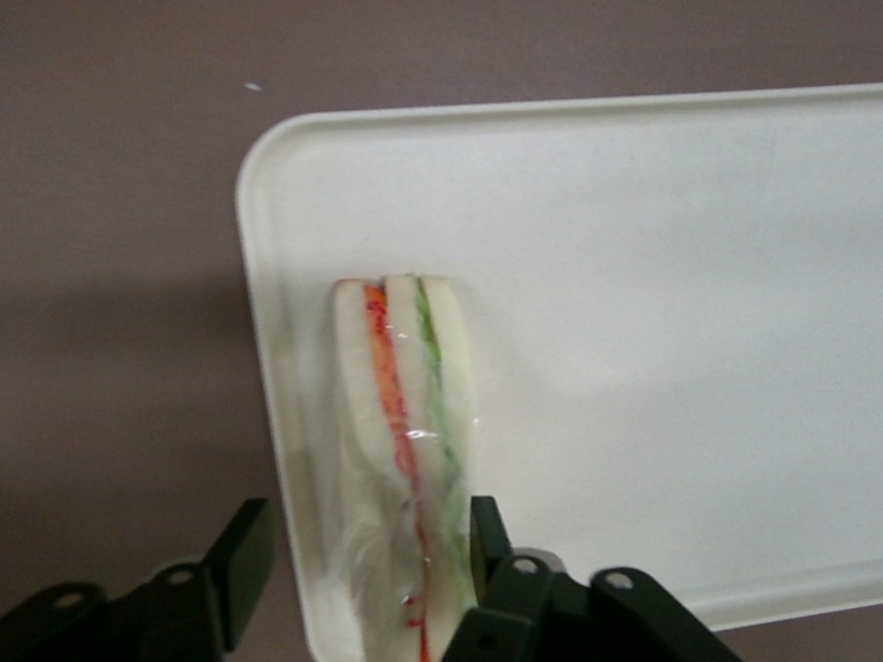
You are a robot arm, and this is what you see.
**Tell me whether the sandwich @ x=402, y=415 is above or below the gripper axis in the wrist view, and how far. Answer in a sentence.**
The gripper's vertical error to the sandwich @ x=402, y=415, expressed in its own frame, is 2.2cm up.

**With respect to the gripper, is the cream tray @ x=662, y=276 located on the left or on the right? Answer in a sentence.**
For alignment with the cream tray @ x=662, y=276, the direction of travel is right.

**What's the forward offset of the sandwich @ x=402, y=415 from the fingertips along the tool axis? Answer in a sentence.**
Counting only the direction the gripper points, the sandwich @ x=402, y=415 is ahead of the jaw tips by 2.6cm.

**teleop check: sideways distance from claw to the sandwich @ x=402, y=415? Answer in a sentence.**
With respect to the gripper tips, the lateral displacement of the sandwich @ x=402, y=415 is 0.3cm to the left.

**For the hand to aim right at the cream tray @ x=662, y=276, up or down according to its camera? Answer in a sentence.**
In the wrist camera image, pointing straight at the cream tray @ x=662, y=276 requires the gripper to move up.

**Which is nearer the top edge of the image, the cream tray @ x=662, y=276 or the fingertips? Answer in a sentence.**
The cream tray @ x=662, y=276 is nearer the top of the image than the fingertips.

